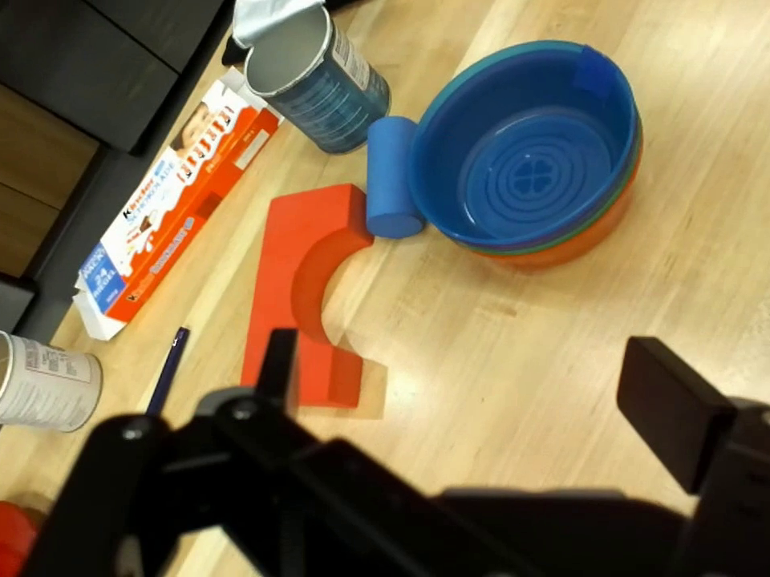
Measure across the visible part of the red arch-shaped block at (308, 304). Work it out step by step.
Real size ~ 15.8 cm
Edge pixels: (299, 402), (319, 188)
Size in the image = sqrt((319 - 299)**2 + (402 - 188)**2) = 215 px
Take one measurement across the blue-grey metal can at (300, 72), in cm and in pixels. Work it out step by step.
Real size ~ 7.2 cm
Edge pixels: (265, 101), (346, 37)
Size in the image = sqrt((346 - 265)**2 + (101 - 37)**2) = 103 px
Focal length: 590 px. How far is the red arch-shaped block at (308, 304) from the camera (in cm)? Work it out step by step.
Depth = focal length * real size / size in the image = 590 * 15.8 / 215 = 43.4 cm
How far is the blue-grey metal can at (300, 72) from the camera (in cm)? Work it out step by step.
Depth = focal length * real size / size in the image = 590 * 7.2 / 103 = 41.2 cm
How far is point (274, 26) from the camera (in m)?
0.42
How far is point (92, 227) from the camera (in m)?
2.75
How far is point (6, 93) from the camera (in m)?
2.32
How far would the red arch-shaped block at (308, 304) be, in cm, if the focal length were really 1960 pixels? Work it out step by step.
Depth = focal length * real size / size in the image = 1960 * 15.8 / 215 = 144.0 cm
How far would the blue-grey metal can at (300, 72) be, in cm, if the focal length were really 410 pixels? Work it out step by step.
Depth = focal length * real size / size in the image = 410 * 7.2 / 103 = 28.7 cm
